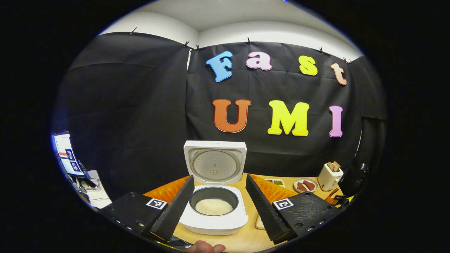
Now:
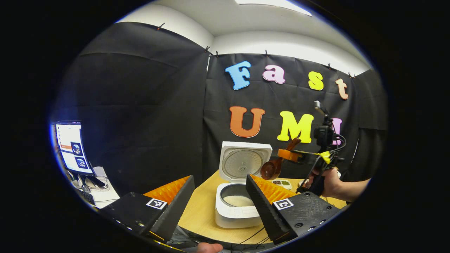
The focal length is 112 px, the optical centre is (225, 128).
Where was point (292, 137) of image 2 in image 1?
[285, 130]
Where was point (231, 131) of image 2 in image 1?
[216, 127]
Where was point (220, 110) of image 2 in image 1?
[203, 105]
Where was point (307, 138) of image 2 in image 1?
[303, 130]
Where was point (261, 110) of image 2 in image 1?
[246, 102]
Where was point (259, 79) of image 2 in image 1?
[243, 68]
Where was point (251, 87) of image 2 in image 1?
[234, 77]
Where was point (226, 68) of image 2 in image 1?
[207, 60]
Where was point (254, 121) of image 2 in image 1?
[239, 114]
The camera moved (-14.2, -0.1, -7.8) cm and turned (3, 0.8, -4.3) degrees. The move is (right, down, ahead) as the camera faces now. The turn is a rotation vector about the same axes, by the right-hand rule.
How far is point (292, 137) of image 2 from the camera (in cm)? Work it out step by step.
In image 1: (285, 130)
Lens distortion: too large to triangulate
Depth ≈ 83.3 cm
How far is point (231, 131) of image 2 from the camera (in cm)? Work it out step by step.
In image 1: (216, 127)
Lens distortion: small
Without the rotation = (216, 127) rotated by (-3, -0.8, 4.3) degrees = (214, 132)
Disparity in x = 214 − 231 = -17 px
Pixels from centre = 214 − 225 = -11 px
Depth = (focal length × move right − pixels from centre × move ahead) / disparity = (112 × (-14.2) − (-11) × (-7.8)) / (-17) = (-1590.4 − 85.8) / (-17) = -1676.2 / (-17) = 98.6 cm
